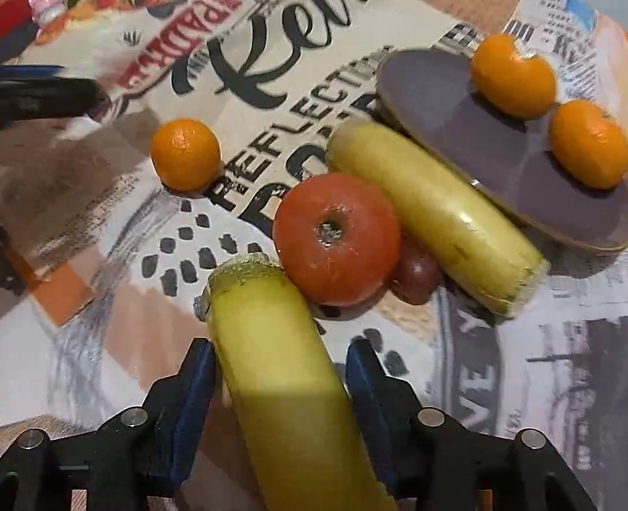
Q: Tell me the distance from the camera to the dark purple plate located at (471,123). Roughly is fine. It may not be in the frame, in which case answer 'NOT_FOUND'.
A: approximately 21 centimetres
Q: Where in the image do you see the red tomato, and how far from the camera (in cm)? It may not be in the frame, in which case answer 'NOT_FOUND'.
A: (336,239), 12 centimetres
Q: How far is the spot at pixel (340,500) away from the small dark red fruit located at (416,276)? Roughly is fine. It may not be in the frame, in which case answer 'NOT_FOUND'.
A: approximately 9 centimetres
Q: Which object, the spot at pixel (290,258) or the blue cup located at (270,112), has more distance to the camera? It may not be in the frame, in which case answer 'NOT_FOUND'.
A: NOT_FOUND
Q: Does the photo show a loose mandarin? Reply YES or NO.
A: YES
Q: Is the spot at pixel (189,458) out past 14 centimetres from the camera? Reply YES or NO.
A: NO
